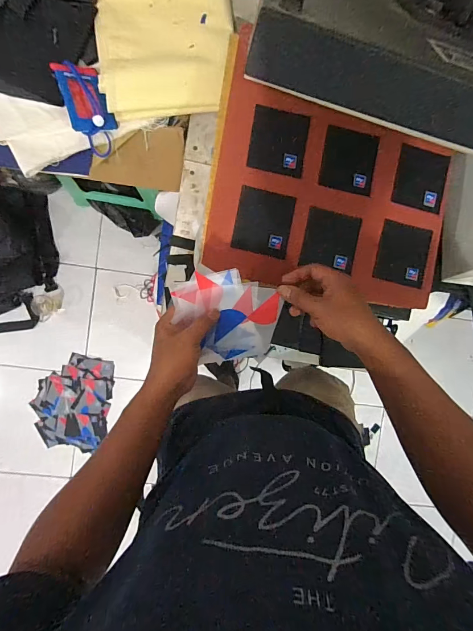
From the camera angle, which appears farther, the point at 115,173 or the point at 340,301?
the point at 115,173

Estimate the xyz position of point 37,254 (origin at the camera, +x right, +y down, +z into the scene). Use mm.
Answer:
(-707, -218, 1169)

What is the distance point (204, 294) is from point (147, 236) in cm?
84.2

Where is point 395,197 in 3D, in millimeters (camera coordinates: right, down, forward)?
(265, -197, 558)

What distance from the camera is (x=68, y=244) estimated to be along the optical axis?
1.196 meters

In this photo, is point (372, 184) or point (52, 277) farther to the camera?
point (52, 277)

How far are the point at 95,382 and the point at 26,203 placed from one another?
67.4cm

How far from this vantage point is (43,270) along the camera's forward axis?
1180 mm

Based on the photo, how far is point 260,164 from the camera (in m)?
0.519

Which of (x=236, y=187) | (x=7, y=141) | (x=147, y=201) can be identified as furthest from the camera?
(x=147, y=201)

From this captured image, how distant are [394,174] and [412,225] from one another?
88 mm

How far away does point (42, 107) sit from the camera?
599mm

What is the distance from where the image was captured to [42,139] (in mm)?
593

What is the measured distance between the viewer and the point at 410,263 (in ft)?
1.823

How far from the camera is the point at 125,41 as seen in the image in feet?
1.953

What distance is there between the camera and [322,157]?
534mm

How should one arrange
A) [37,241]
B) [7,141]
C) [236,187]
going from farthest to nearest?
[37,241] > [7,141] > [236,187]

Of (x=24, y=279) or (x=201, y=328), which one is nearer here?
(x=201, y=328)

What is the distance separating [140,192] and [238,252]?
2.231ft

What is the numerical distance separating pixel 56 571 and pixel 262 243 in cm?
46.0

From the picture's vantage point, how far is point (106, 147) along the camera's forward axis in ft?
1.978

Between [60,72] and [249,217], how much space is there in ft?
1.327

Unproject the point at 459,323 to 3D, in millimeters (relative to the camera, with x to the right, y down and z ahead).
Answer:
(900, 30, 1366)
